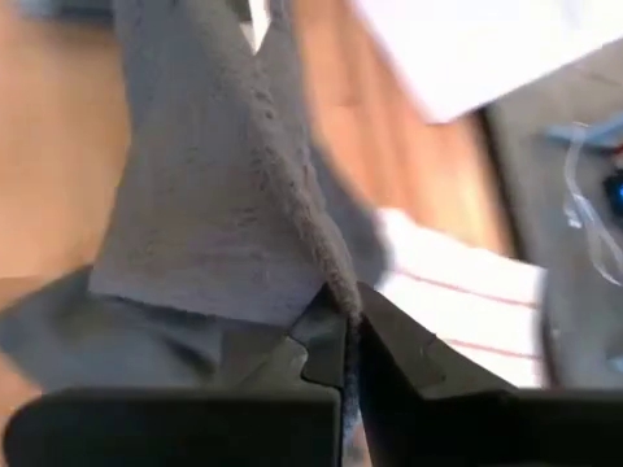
Question: How far apart, point to point, are the surface at 501,178 and the surface at 380,190?
Answer: They're about 9 inches apart.

Question: How far apart, point to point, are the surface at 554,191 and the surface at 519,295?
Answer: They're about 82 inches apart.

Question: How far apart, point to point, are the surface at 430,265 and the surface at 153,323?
Answer: They're about 10 inches apart.

Question: Please determine whether the surface at 519,295 is closer to the camera than the surface at 143,321.
Answer: No

Question: Can you tell how far the surface at 380,190 is from the camera?
Answer: Roughly 17 inches from the viewpoint.

Question: Depth estimate for the surface at 153,323, please.
Answer: The surface at 153,323 sits about 10 inches away.

Question: Am I right that the surface at 501,178 is closer to the camera than the surface at 430,265, or not?
Answer: No

Question: Say the depth of the surface at 554,191.
Answer: 87 inches, roughly.

